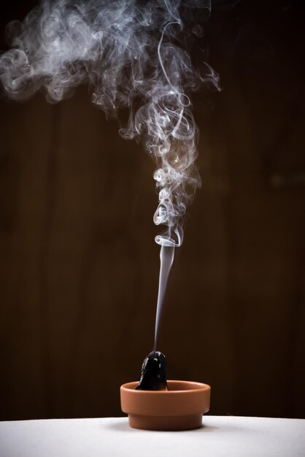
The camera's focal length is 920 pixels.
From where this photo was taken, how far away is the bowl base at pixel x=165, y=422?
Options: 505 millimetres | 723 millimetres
723 millimetres

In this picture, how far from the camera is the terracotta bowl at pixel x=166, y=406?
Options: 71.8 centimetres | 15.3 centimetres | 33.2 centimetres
71.8 centimetres

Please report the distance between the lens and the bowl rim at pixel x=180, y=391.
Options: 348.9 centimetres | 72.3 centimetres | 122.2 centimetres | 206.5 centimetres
72.3 centimetres

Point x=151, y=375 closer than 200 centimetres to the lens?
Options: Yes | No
Yes

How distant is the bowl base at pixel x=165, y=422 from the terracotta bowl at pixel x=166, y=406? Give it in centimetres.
1.4 centimetres.

